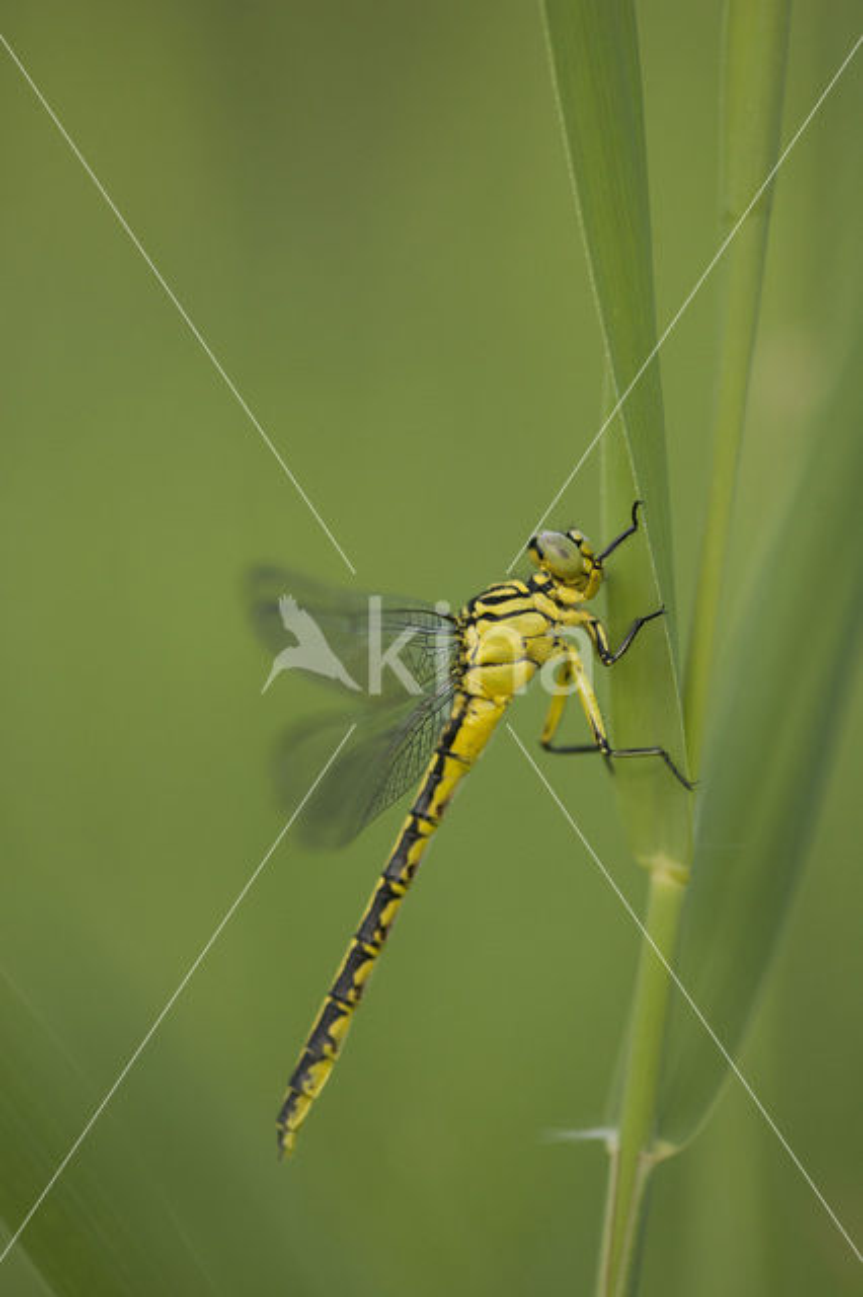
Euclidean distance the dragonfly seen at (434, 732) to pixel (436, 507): 2.0 centimeters
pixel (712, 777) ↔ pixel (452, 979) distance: 3.7 centimeters
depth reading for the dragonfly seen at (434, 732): 12.1 centimeters
